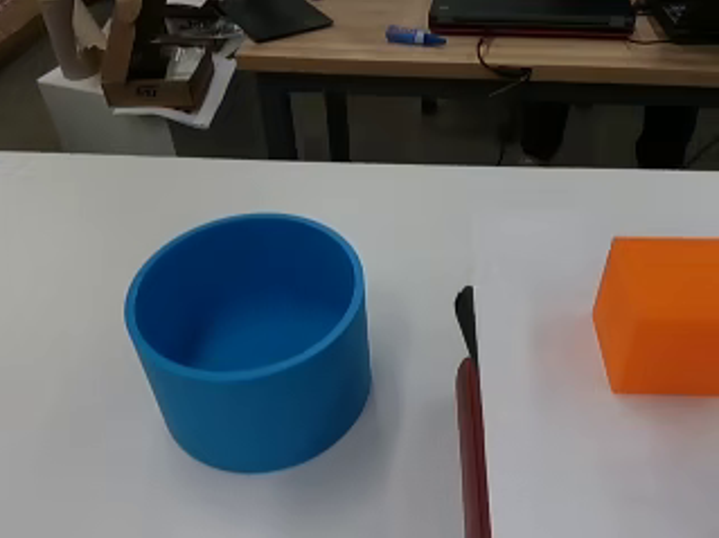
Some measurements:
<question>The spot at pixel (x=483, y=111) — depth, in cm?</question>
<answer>258.6 centimetres</answer>
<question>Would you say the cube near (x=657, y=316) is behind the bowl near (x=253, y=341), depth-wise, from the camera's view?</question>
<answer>no</answer>
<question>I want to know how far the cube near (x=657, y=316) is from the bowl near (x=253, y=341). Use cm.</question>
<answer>36.1 centimetres</answer>
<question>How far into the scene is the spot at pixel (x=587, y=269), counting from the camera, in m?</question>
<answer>0.377 metres</answer>
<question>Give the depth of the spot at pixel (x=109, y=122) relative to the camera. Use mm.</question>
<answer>1674 millimetres</answer>
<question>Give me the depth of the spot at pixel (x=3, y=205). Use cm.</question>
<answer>73.5 centimetres</answer>
